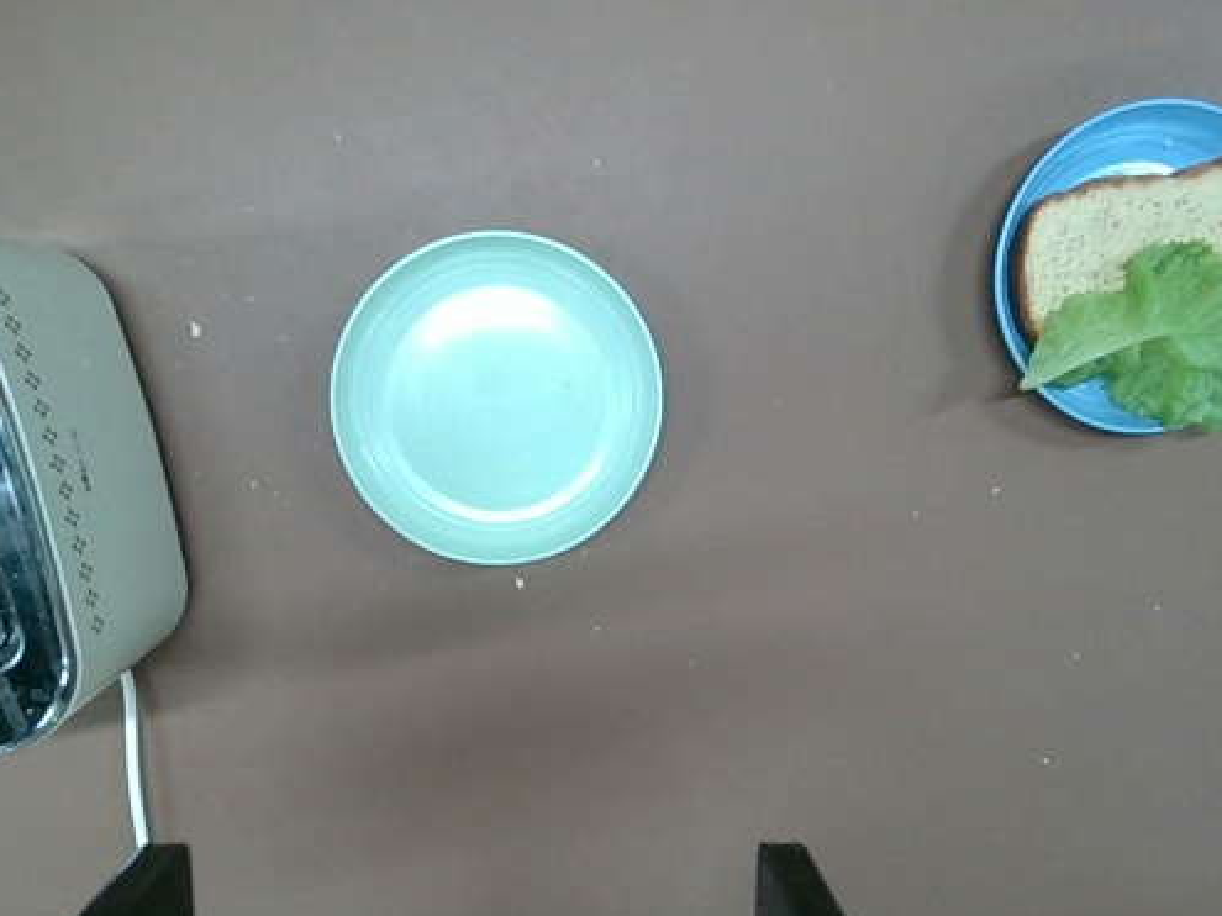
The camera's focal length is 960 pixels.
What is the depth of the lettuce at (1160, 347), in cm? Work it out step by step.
True size: about 10.4 cm
Endpoints: (1155, 419), (1169, 246)
Size in the image = sqrt((1169 - 1155)^2 + (419 - 246)^2) = 174 px
Distance = focal length * true size / size in the image = 960 * 10.4 / 174 = 57.4 cm
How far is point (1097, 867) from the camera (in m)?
0.66
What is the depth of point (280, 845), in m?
0.64
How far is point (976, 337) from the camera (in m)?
0.60
